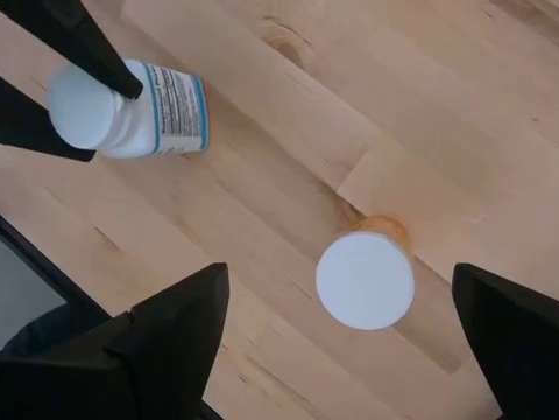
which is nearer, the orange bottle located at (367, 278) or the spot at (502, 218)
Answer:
The orange bottle located at (367, 278) is closer to the camera.
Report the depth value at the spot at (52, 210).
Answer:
The camera is 31.5 centimeters from the spot at (52, 210).
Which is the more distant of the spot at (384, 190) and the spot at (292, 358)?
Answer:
Farther: the spot at (292, 358)
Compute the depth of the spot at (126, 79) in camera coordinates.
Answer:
I'd estimate 17.9 centimeters.
